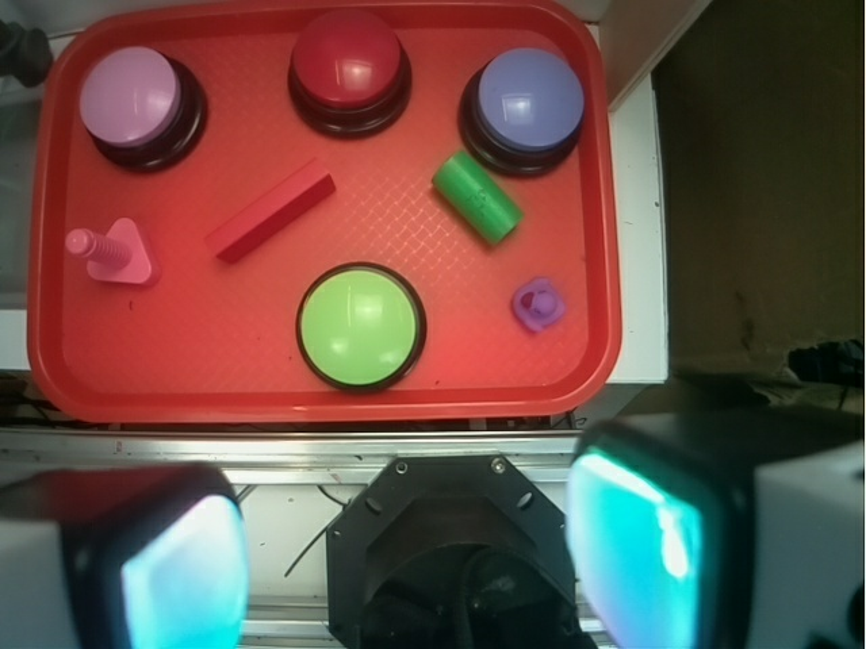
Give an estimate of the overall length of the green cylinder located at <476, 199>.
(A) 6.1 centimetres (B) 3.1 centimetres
A

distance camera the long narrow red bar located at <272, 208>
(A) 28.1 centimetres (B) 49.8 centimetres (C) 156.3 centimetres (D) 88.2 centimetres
A

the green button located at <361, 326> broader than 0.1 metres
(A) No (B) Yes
A

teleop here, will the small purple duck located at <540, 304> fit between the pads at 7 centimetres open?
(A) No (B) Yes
B

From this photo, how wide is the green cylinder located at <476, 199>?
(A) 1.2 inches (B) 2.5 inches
A

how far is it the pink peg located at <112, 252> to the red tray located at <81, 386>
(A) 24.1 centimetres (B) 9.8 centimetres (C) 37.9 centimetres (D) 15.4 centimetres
B

